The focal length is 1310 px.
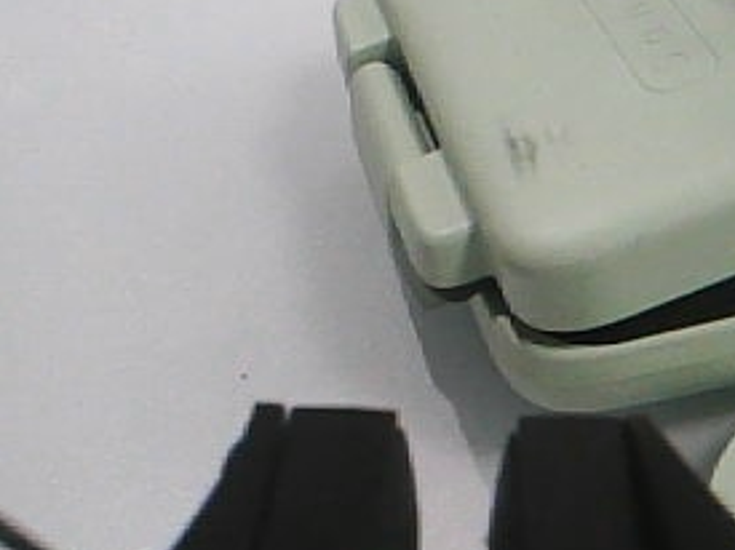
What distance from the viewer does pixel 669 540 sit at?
0.091 metres

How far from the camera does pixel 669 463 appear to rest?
10.3 centimetres

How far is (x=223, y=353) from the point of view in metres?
0.516

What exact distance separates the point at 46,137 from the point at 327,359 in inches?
8.60

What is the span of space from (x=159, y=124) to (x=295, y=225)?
0.113m

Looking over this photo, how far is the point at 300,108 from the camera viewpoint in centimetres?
64.0

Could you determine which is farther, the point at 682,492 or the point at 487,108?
the point at 487,108

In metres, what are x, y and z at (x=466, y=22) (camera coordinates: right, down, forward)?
(0.037, -0.095, 0.486)

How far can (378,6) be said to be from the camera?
53.4 cm

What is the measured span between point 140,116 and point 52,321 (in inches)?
5.75

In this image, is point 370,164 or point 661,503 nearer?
point 661,503

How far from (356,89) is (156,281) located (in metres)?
0.119

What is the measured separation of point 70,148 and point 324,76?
0.420 ft

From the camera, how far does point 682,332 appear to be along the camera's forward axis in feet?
1.357

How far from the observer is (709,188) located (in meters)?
0.387

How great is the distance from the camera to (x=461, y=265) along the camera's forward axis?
16.64 inches

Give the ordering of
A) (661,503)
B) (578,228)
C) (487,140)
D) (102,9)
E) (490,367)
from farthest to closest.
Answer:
(102,9)
(490,367)
(487,140)
(578,228)
(661,503)

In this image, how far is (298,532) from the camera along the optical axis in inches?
3.73

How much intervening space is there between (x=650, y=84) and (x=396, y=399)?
0.491 ft

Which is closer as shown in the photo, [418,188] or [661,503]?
[661,503]

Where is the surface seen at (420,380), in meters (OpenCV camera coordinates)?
(0.020, 0.039, 0.492)

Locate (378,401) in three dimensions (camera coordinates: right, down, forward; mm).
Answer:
(4, 46, 486)

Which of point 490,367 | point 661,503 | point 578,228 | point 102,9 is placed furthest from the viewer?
point 102,9
